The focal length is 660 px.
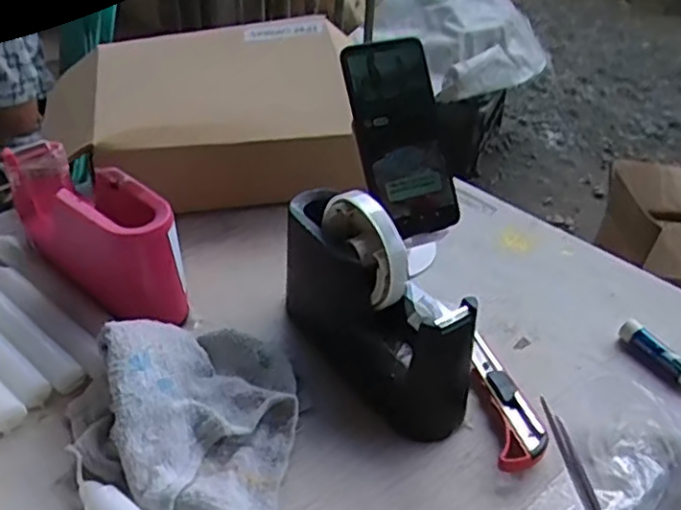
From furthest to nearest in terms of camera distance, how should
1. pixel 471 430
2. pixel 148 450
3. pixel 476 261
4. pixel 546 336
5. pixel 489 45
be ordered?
pixel 489 45
pixel 476 261
pixel 546 336
pixel 471 430
pixel 148 450

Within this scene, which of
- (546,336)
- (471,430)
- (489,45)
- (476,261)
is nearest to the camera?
(471,430)

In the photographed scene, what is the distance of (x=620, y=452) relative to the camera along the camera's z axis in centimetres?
44.6

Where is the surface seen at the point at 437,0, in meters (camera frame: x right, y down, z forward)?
(0.313, -0.819, 2.117)

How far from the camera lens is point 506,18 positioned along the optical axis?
215.5 cm

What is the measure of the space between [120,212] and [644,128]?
8.596 ft

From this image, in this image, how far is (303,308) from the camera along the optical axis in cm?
52.2

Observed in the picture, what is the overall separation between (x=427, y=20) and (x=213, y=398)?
6.170 feet

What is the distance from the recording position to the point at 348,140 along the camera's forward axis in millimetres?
549

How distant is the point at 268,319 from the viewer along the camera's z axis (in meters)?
0.559

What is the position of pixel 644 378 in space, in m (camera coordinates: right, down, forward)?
(0.224, 0.091, 0.485)

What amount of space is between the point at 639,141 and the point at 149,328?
251.7 centimetres

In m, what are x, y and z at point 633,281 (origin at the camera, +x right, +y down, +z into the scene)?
(0.264, 0.024, 0.593)

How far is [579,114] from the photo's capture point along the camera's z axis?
2756mm

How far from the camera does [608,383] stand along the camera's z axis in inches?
18.68

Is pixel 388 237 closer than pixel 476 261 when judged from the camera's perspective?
Yes

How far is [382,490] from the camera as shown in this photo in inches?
16.46

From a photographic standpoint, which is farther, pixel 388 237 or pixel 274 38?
pixel 274 38

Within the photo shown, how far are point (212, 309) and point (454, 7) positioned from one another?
5.961ft

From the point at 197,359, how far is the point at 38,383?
11.3 centimetres

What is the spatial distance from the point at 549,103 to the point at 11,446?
2.632 m

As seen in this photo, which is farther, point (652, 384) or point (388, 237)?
point (652, 384)

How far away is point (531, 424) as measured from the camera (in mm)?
450
